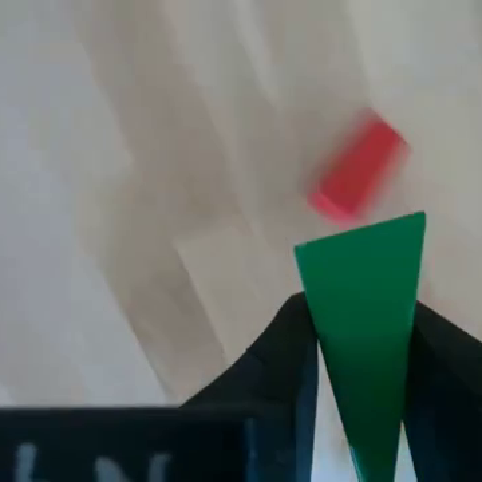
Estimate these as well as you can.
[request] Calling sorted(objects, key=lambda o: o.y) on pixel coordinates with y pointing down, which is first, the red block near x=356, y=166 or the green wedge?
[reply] the red block
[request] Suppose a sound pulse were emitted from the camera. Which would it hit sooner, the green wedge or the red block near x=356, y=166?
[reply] the green wedge
